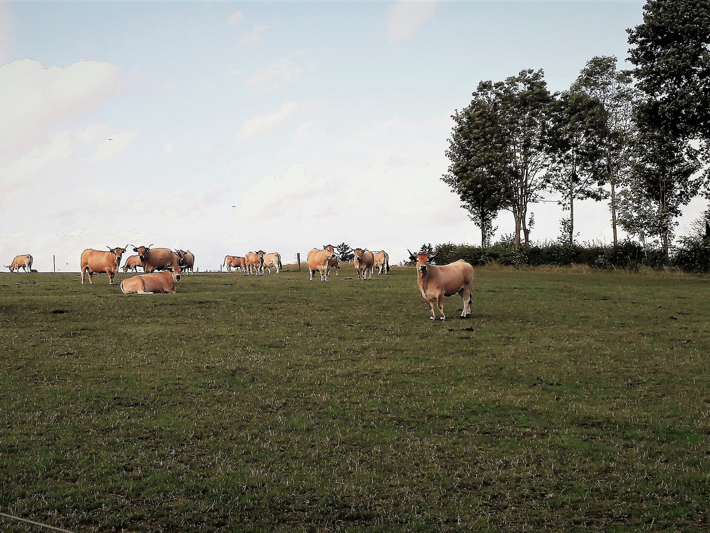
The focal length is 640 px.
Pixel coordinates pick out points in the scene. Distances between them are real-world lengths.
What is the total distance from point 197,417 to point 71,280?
2844cm

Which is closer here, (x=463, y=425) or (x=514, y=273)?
(x=463, y=425)

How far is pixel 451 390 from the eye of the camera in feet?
41.3

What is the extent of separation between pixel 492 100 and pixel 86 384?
2174 inches

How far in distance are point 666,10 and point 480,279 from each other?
21.9 m

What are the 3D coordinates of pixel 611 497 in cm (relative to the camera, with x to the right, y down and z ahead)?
(315, 284, 795)

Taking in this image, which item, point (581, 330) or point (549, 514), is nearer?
point (549, 514)

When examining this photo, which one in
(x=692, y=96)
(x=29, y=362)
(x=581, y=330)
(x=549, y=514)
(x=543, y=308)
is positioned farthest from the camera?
(x=692, y=96)

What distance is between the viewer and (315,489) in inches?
311

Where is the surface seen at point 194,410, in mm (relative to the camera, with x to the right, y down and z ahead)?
(-2789, 2498, 11106)

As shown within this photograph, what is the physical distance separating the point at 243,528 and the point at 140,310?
16749 millimetres

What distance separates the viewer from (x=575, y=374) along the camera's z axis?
14115mm

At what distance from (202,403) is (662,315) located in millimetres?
17410

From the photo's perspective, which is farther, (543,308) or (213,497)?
(543,308)

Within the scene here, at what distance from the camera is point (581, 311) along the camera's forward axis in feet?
76.6

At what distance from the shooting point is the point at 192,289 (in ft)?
99.5

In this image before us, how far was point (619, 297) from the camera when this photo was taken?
91.0 feet

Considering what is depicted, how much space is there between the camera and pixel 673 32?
4233 centimetres

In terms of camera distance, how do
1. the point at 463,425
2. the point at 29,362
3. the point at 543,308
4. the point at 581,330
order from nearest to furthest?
the point at 463,425 → the point at 29,362 → the point at 581,330 → the point at 543,308

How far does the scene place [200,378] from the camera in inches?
522

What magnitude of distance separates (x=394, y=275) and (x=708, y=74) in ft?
76.4

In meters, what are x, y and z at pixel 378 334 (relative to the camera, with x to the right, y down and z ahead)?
(0.68, 1.94, 18.30)

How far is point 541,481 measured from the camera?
831cm
